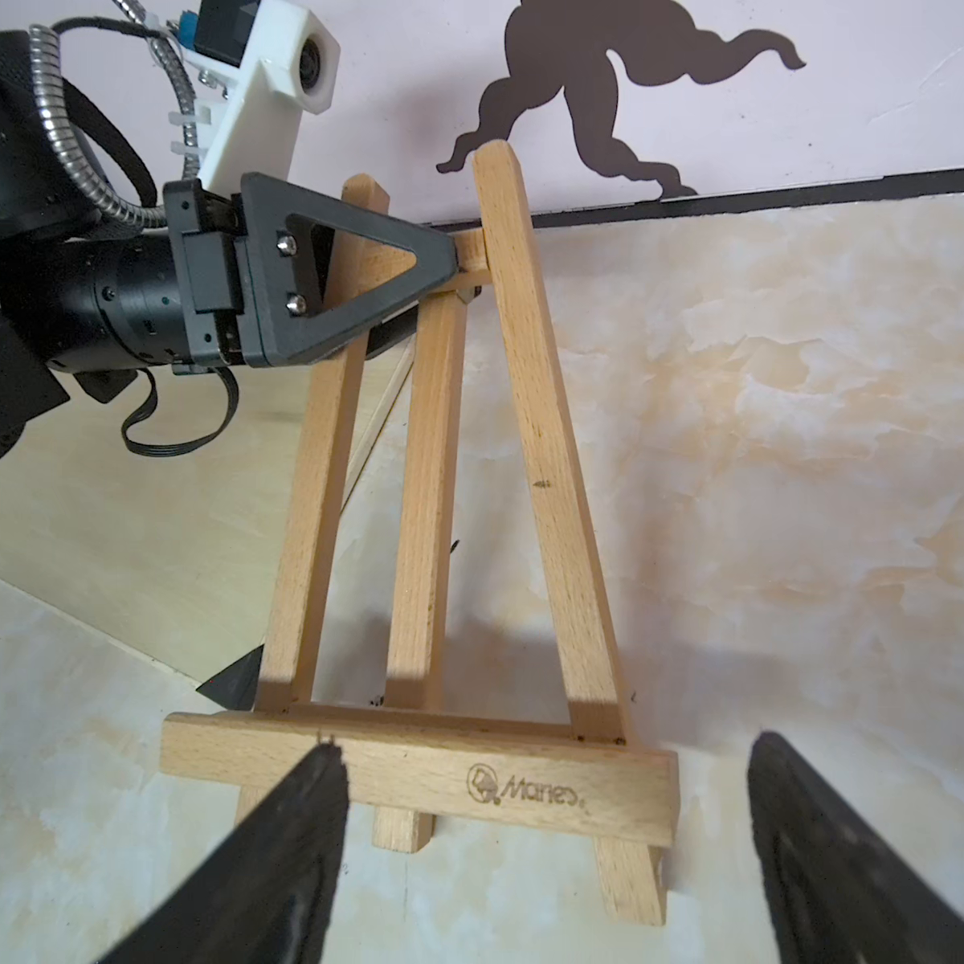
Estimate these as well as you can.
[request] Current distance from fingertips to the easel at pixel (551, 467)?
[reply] 104 millimeters.
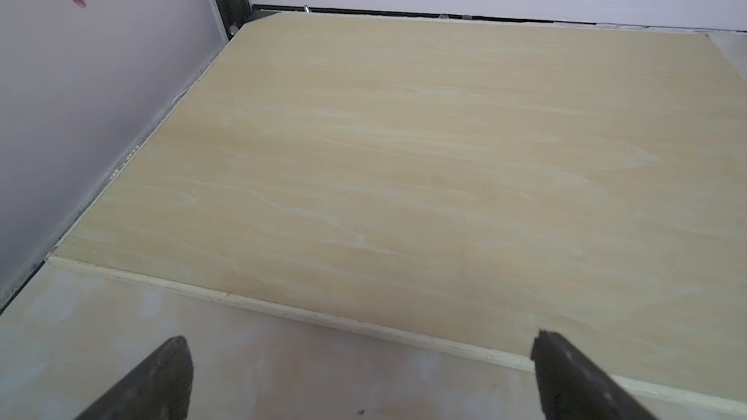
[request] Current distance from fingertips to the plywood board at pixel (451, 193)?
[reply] 148 millimeters.
